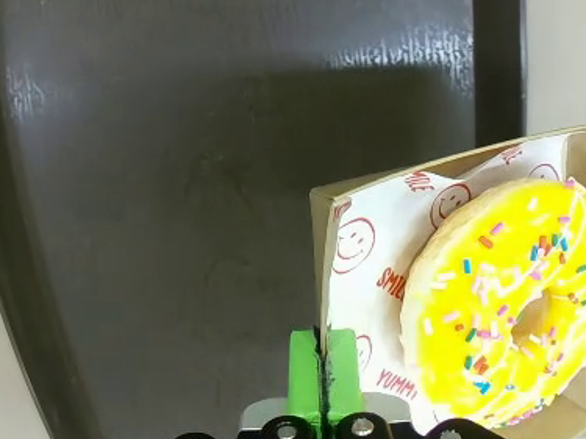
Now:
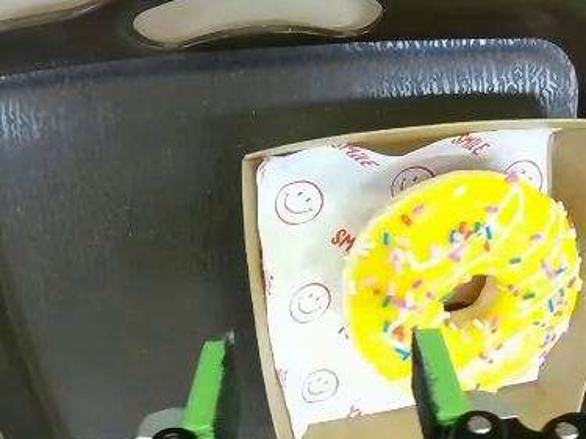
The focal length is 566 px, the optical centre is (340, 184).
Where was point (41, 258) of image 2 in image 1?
[39, 106]
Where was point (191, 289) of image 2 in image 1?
[159, 126]
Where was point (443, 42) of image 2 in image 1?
out of view
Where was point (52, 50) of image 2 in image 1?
out of view
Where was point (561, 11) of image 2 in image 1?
out of view
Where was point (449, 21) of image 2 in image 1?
out of view
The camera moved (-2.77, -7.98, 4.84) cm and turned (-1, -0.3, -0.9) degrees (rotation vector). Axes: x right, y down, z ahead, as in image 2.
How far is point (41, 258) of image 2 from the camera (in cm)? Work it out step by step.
Same point in image 1: (39, 106)
Lens distortion: too large to triangulate
Depth by eye ~ 21.9 cm
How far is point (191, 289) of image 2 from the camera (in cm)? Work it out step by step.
Same point in image 1: (159, 126)
Lens distortion: too large to triangulate
Depth by eye ~ 23.0 cm
